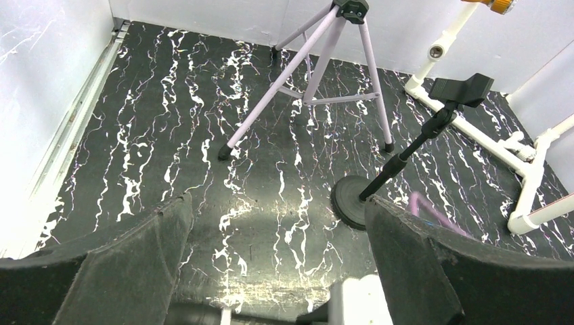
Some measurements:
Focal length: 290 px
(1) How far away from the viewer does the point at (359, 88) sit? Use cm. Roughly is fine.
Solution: It's 76 cm away.
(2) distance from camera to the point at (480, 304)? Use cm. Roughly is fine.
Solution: I'd say 6 cm.
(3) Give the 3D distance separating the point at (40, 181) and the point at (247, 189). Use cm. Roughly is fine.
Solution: approx 31 cm
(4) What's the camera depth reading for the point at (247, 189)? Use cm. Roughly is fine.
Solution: The depth is 51 cm.
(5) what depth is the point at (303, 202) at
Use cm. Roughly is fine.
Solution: Close to 53 cm.
